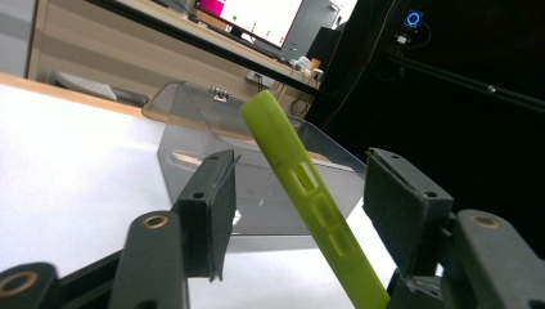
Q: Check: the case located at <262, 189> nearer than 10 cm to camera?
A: no
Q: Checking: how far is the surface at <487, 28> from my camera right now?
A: 116.6 cm
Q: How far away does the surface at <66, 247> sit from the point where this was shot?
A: 19.2 cm
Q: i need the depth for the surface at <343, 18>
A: 509.5 cm
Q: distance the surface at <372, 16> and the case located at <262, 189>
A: 139.6 cm
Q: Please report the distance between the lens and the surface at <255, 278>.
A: 24.5 cm
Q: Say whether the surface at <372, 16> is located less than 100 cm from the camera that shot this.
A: no
